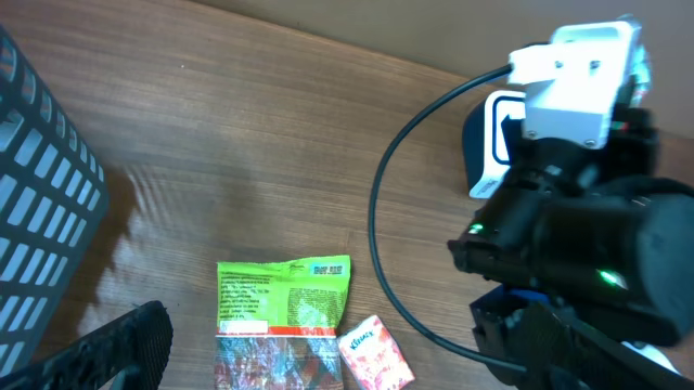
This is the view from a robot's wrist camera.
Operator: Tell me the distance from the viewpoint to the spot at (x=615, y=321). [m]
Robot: approximately 0.171 m
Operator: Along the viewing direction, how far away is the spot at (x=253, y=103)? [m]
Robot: approximately 0.463 m
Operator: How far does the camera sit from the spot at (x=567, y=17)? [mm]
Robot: approximately 426 mm
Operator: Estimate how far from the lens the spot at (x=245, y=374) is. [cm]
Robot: approximately 33.5 cm
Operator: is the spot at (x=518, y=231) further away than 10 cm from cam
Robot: yes
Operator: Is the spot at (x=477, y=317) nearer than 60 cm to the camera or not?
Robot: yes
